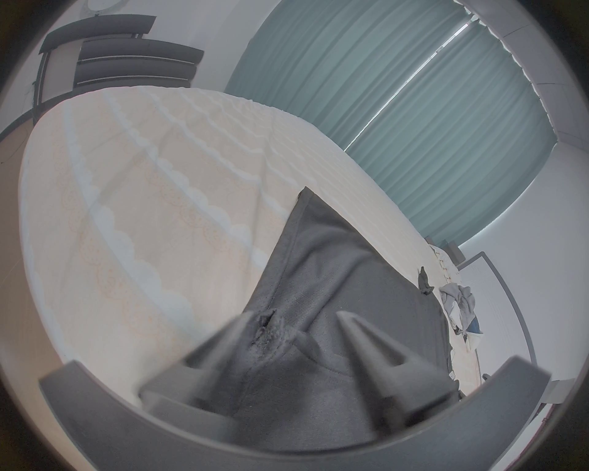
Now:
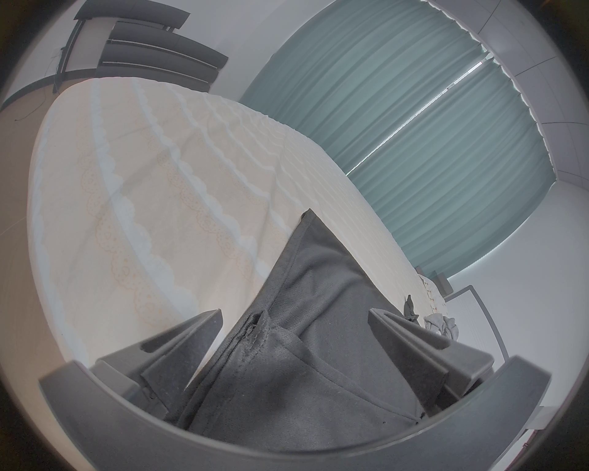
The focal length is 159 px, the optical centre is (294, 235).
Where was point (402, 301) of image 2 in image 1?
[416, 274]
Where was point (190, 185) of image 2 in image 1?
[171, 180]
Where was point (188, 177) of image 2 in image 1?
[168, 173]
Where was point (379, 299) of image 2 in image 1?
[391, 274]
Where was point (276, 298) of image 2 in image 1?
[277, 288]
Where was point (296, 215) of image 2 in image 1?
[292, 195]
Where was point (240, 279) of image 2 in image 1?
[234, 272]
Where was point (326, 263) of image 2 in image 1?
[331, 243]
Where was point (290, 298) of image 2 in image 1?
[293, 286]
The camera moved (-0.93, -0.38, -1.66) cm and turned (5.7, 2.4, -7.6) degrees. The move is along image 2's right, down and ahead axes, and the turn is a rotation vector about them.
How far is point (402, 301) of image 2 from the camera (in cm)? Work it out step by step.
Match in image 1: (416, 274)
Lens distortion: too large to triangulate
Depth by eye ≈ 43.2 cm
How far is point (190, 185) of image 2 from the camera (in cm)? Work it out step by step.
Match in image 1: (171, 180)
Lens distortion: too large to triangulate
Depth by eye ≈ 14.1 cm
